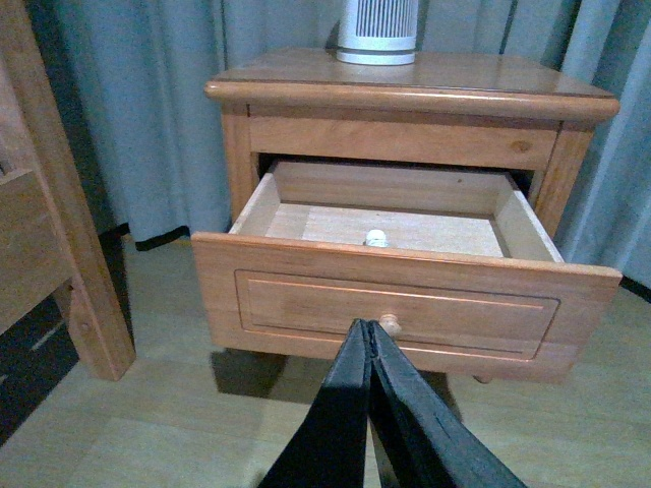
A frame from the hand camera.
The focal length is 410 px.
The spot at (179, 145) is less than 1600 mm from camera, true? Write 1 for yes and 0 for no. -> 1
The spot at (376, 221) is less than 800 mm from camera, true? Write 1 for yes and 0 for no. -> 1
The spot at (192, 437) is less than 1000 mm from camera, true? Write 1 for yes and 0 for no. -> 1
